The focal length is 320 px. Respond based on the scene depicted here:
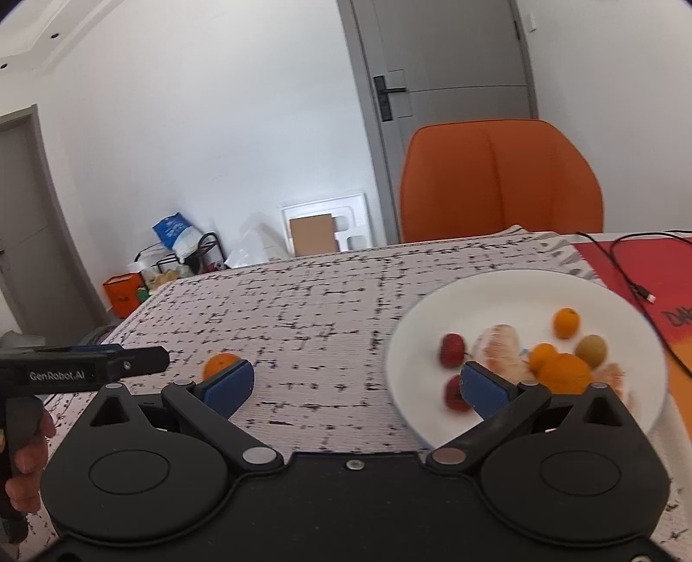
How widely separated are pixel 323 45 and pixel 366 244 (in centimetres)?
108.9

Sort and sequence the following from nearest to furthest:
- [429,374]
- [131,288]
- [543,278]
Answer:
[429,374] → [543,278] → [131,288]

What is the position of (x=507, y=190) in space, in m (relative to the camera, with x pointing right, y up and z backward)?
(0.342, 0.215, -0.648)

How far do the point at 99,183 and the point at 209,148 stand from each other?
109.4cm

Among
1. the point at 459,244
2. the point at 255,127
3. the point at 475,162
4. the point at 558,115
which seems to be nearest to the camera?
the point at 459,244

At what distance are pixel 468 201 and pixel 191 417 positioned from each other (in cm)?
67.4

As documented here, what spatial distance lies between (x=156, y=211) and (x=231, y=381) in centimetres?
222.1

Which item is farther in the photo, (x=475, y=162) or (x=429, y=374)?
(x=475, y=162)

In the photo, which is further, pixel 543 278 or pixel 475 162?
pixel 475 162

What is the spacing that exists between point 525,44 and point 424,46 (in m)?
0.520

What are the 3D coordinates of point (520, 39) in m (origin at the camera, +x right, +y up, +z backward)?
(0.809, 1.206, -1.075)

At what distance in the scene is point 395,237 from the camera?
1.704m

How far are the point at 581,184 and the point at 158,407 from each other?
77.1cm

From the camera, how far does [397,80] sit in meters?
1.309

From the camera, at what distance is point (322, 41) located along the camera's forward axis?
4.104 ft

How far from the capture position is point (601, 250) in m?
0.331

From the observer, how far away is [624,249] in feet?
1.084

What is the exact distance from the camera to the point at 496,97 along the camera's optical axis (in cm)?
127.0

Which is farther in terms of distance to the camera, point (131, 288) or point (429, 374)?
point (131, 288)

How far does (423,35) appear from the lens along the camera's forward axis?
1170 mm

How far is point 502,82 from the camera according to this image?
1223 mm

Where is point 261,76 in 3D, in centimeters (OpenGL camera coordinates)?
(-48.5, 108.8, -137.5)

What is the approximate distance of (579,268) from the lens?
11.64 inches
